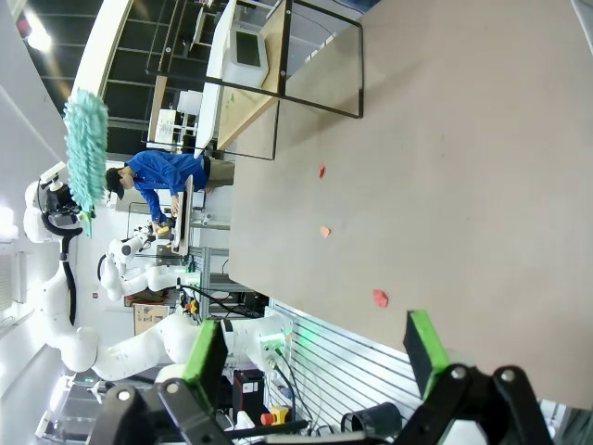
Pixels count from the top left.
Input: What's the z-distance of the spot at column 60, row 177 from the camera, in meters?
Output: 0.713 m.
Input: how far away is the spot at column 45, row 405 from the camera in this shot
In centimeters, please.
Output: 291.6 cm.
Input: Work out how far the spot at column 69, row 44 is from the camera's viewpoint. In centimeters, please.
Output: 361.8 cm.
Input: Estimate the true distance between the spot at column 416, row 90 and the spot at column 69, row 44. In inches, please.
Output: 215.1 in.
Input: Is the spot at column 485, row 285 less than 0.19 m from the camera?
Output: No.
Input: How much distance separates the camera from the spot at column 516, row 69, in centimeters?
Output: 28.3 cm.
